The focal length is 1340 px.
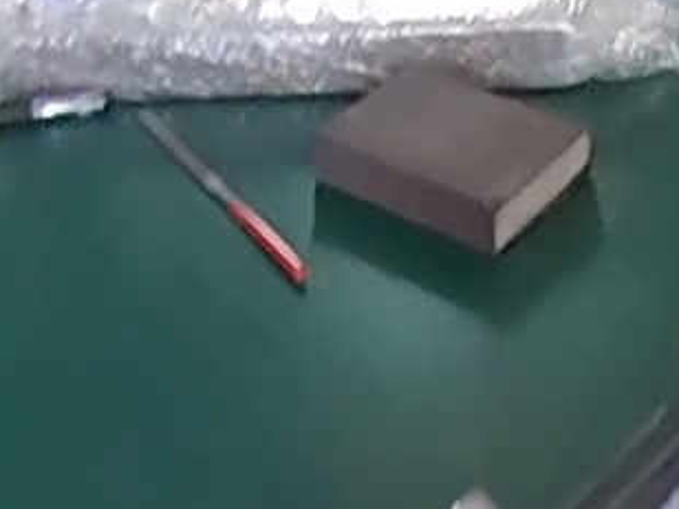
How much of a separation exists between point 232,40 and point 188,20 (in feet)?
0.08

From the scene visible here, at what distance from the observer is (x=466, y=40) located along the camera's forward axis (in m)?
0.61

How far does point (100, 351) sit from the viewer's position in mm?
609

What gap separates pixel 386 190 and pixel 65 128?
174mm

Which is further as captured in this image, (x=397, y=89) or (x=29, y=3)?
(x=29, y=3)

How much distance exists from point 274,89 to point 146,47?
6.1 cm

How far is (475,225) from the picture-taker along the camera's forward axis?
0.53 meters

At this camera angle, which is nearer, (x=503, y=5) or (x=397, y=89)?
(x=397, y=89)

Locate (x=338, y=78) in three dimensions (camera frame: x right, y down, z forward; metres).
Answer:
(0.000, -0.081, 0.625)

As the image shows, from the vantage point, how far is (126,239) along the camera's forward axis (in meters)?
0.62

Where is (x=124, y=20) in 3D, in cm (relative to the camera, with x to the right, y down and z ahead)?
(-9.9, -10.8, 63.0)

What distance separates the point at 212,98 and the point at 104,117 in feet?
0.17

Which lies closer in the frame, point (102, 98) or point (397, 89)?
point (397, 89)

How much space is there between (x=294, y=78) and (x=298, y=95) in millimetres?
11

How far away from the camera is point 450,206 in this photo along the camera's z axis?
1.748ft

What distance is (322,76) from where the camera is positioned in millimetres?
624

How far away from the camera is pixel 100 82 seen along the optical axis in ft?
2.08

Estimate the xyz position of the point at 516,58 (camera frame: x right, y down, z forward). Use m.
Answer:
(0.081, -0.089, 0.611)

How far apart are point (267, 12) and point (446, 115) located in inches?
4.97

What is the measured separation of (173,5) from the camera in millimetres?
637

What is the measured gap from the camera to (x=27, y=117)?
0.64 m
